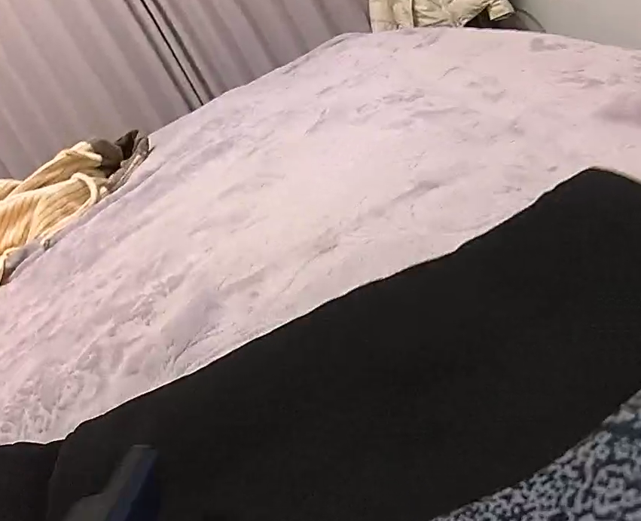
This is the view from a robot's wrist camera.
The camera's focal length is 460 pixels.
Quick one: the point at (1, 404) nearer the lens than the point at (105, 135)? Answer: Yep
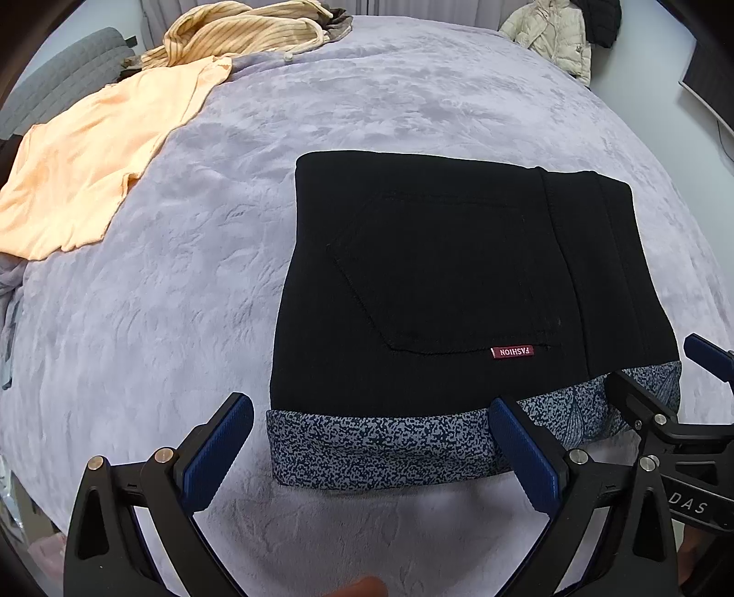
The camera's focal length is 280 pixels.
Quick one: the point at (492, 214) nearer the lens than the point at (504, 466)? Answer: Nope
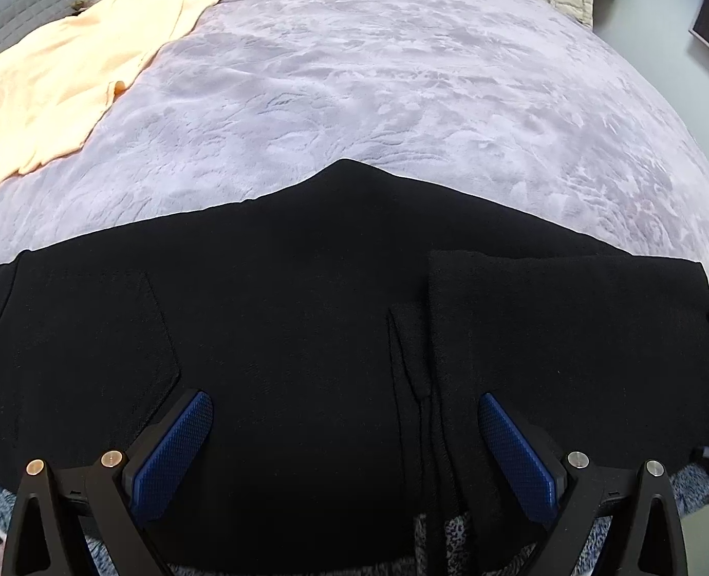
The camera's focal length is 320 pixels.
Quick one: the point at (513, 75) nearer the lens than the point at (254, 248)? Answer: Nope
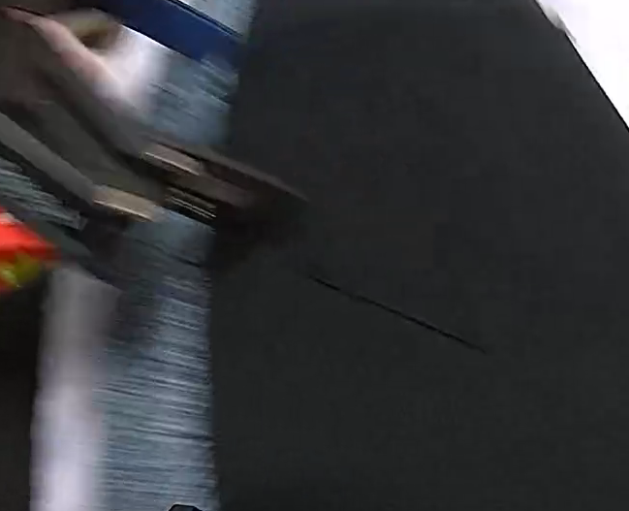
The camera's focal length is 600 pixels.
Quick one: the point at (412, 459) nearer the lens than the point at (138, 268)? Answer: Yep
